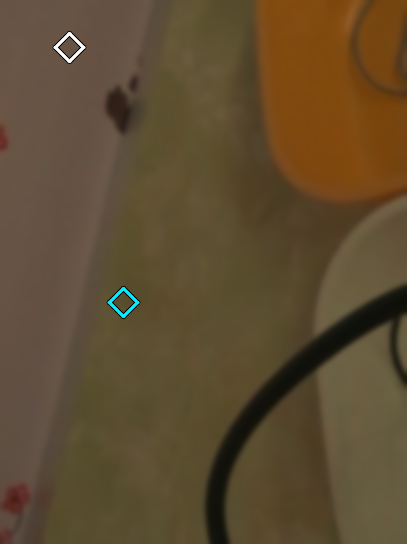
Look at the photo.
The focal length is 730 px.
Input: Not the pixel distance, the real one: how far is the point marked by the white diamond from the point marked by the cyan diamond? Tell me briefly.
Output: approx 176 millimetres
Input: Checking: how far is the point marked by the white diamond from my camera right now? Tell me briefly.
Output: Maybe 497 millimetres.
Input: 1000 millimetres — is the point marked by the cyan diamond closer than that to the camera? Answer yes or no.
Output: Yes
